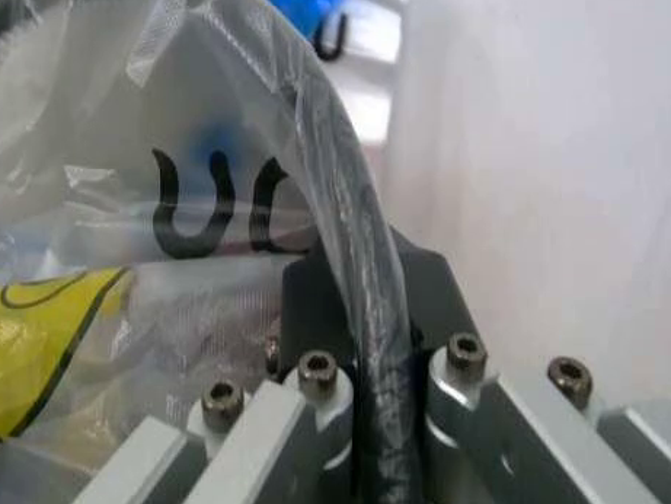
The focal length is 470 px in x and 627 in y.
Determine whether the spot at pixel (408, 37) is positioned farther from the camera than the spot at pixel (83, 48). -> Yes.
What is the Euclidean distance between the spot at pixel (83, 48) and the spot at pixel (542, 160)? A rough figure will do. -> Approximately 0.37 m.
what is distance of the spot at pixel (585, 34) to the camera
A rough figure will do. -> Approximately 0.38 m.
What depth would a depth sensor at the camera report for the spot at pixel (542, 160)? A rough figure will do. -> Approximately 0.41 m.
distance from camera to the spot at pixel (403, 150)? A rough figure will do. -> Approximately 0.42 m.
